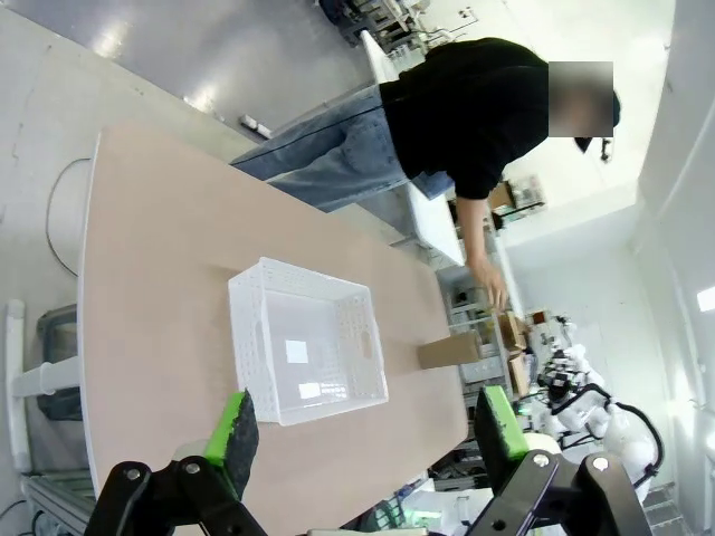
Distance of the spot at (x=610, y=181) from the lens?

379.8 cm.

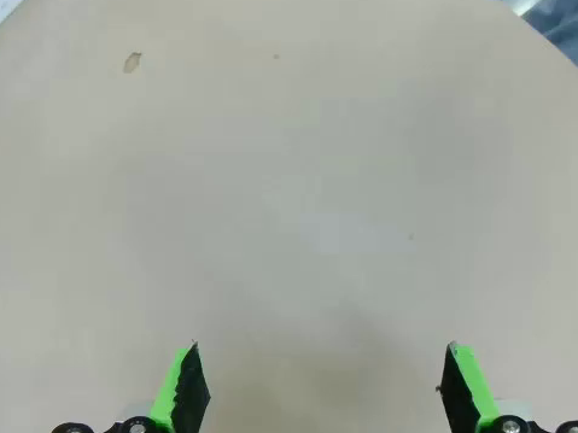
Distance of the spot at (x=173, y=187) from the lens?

25.7 cm.

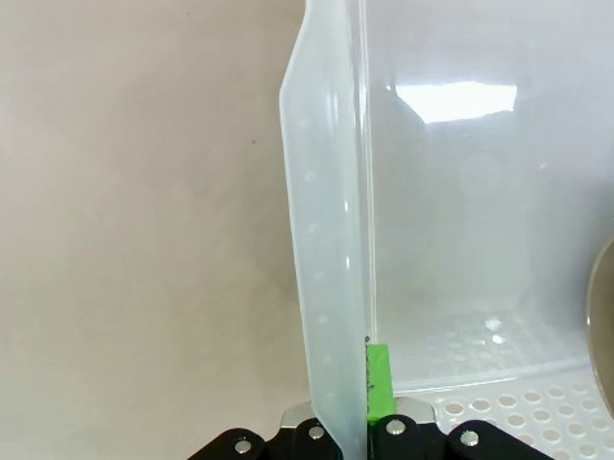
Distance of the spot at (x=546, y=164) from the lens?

16.2 cm.

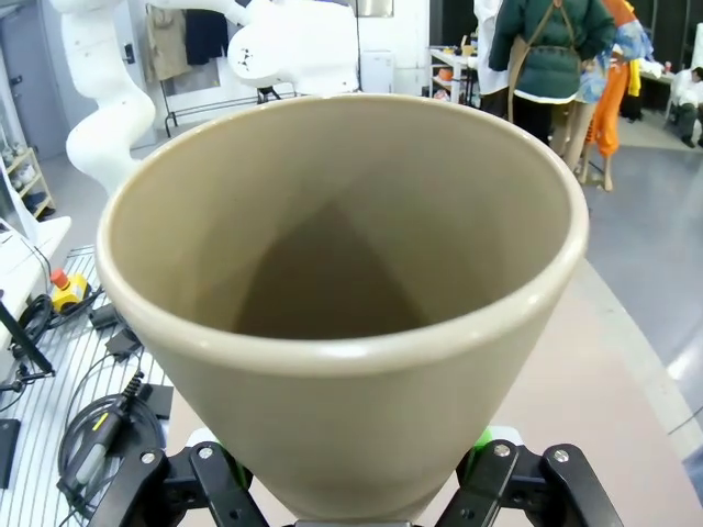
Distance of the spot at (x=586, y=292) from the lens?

170.2 cm.

